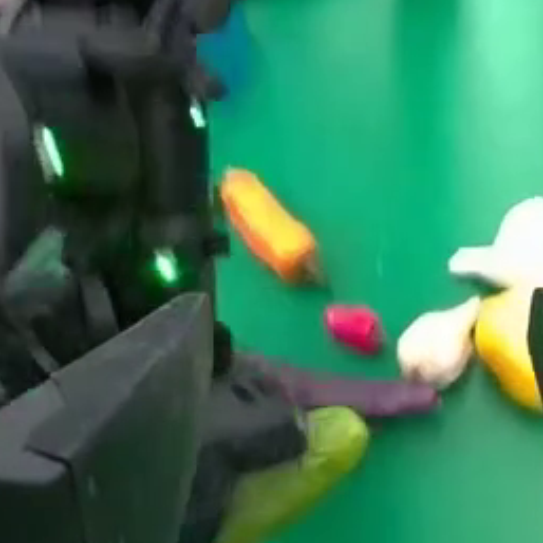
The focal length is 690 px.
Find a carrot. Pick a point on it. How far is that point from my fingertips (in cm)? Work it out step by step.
Where the fingertips would meet: pixel (361, 324), depth ≈ 10.9 cm
Carrot: pixel (277, 235), depth ≈ 46.9 cm
Forward = object depth - fingertip depth = 46.9 - 10.9 = 36.0 cm
Right of the fingertips ≈ -2.2 cm
Down from the fingertips ≈ 0.1 cm
Total distance = √(forward² + right² + down²) = √(36.0² + (-2.2)² + 0.1²) = 36.1 cm
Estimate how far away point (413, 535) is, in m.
0.355
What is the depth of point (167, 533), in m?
0.086
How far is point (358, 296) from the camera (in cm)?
45.9
